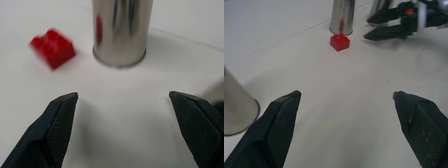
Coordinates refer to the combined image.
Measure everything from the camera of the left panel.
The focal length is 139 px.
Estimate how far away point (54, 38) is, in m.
0.151
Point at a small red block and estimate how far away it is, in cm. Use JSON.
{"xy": [53, 48], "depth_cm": 14.4}
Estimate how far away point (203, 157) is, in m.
0.065
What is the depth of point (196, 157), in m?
0.070
